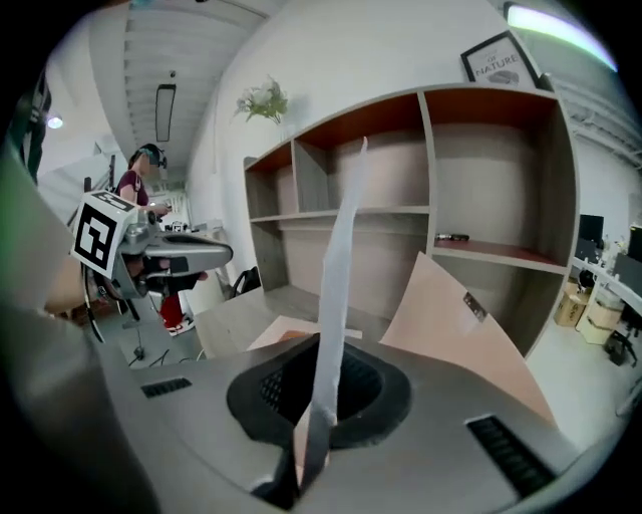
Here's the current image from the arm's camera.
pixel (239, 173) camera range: 35.3 in
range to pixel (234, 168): 36.9 in
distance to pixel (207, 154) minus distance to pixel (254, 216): 29.7 in
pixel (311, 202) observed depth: 17.1 in
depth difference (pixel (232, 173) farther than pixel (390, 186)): 23.9 in
